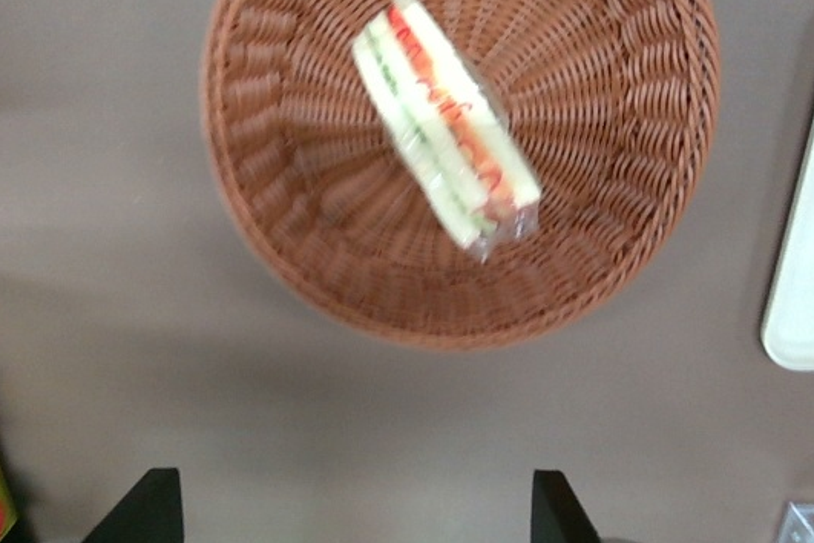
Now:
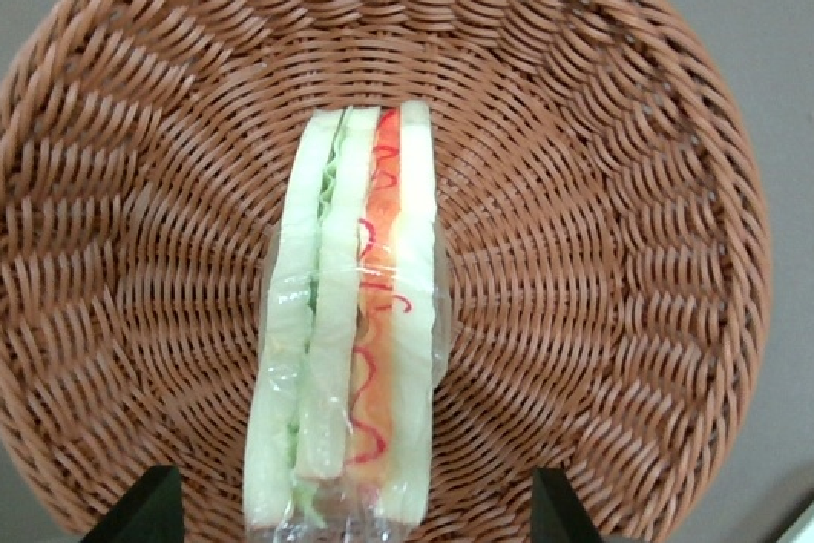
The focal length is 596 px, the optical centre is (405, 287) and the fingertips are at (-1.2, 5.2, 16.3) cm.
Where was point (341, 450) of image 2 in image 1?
[482, 190]
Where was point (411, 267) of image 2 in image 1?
[458, 85]
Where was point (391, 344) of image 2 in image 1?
[473, 129]
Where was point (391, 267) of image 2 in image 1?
[448, 93]
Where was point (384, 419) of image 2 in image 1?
[491, 164]
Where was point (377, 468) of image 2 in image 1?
[504, 186]
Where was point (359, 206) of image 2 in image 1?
[411, 74]
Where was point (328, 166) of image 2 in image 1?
[381, 65]
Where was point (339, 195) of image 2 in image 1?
[398, 77]
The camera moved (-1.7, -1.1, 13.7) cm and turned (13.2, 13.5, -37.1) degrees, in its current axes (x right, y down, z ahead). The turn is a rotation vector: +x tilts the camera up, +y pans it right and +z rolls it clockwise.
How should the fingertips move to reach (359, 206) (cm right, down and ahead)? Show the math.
In image 1: (411, 74)
Lens distortion: small
With the camera's turn undone = (411, 74) rotated by (-13.2, -13.5, 37.1) degrees = (361, 212)
Disparity in y = 212 - 206 = 6 px, too small to triangulate
Depth ≈ 18.0 cm
Right of the camera = (x - centre x) × depth / focal length = (359 - 405) × 18.0 / 596 = -1.4 cm
Down from the camera = (y - centre y) × depth / focal length = (206 - 287) × 18.0 / 596 = -2.4 cm
Offset = (right, down, depth) - fingertips = (-1.4, -2.4, 18.0) - (-1.2, 5.2, 16.3) = (-0.2, -7.6, 1.7) cm
Between the fingers? no
